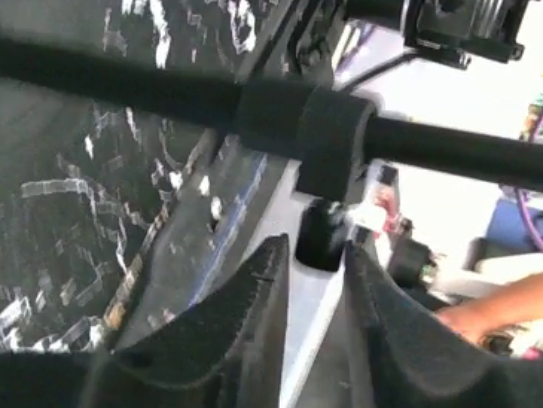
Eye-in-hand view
[INFO] the point at <192, 17> depth value: 32 cm
[INFO] the point at <122, 259> depth value: 35 cm
[INFO] the point at <179, 282> depth value: 42 cm
[INFO] the point at <247, 58> depth value: 39 cm
[INFO] the point at <249, 122> depth value: 14 cm
[INFO] the point at <203, 241> depth value: 44 cm
